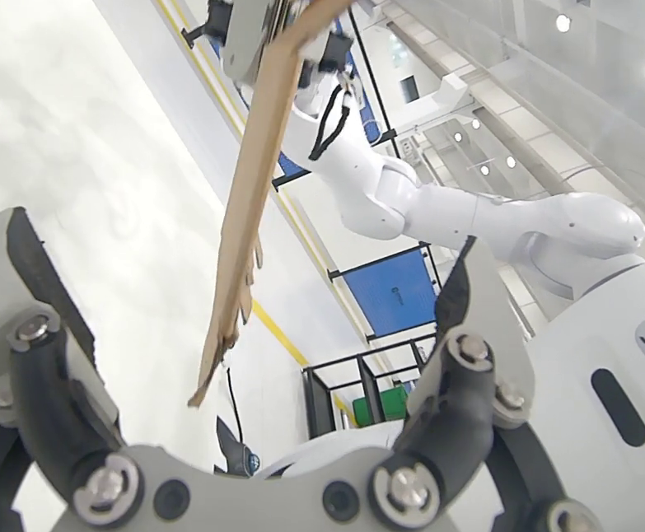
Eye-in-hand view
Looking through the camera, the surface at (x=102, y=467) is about 6 centimetres away.
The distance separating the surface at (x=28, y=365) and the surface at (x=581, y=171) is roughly 603 centimetres.
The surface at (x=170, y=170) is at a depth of 56 centimetres.
